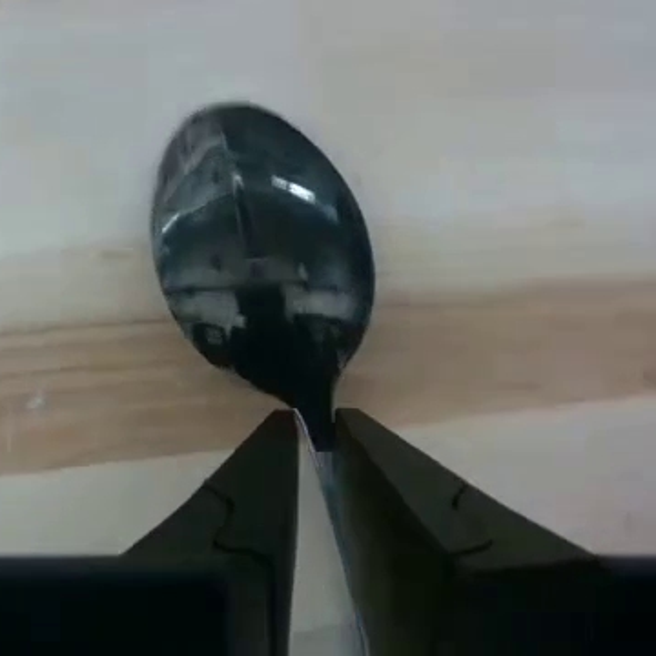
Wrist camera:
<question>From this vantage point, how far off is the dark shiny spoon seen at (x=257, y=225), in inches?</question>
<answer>4 inches</answer>
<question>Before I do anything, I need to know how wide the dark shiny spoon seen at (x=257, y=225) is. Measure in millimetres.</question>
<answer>48 millimetres</answer>
